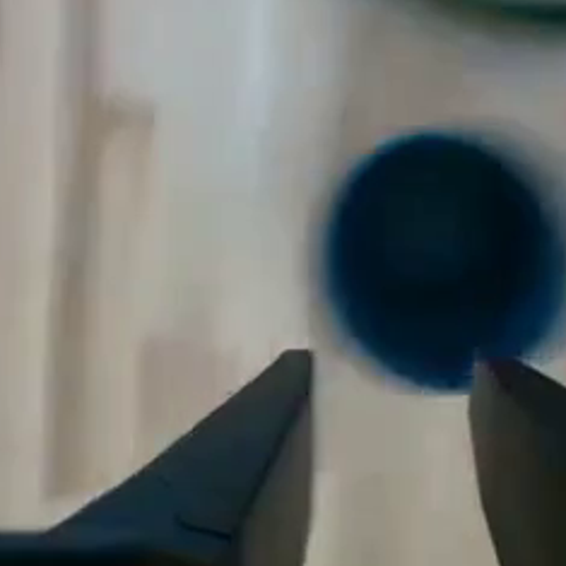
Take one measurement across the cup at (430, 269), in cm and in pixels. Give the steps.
Physical size ~ 10.3 cm
Opposite edges: (348, 337), (536, 183)
Size in the image = sqrt((536 - 348)**2 + (337 - 183)**2) = 243 px
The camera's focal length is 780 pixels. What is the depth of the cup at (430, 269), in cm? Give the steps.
Depth = focal length * physical size / size in the image = 780 * 10.3 / 243 = 33.1 cm
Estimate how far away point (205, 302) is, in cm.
34.4
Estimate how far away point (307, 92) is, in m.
0.325
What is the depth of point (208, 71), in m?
0.328
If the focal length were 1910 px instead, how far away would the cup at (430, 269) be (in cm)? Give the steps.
Depth = focal length * physical size / size in the image = 1910 * 10.3 / 243 = 81.0 cm
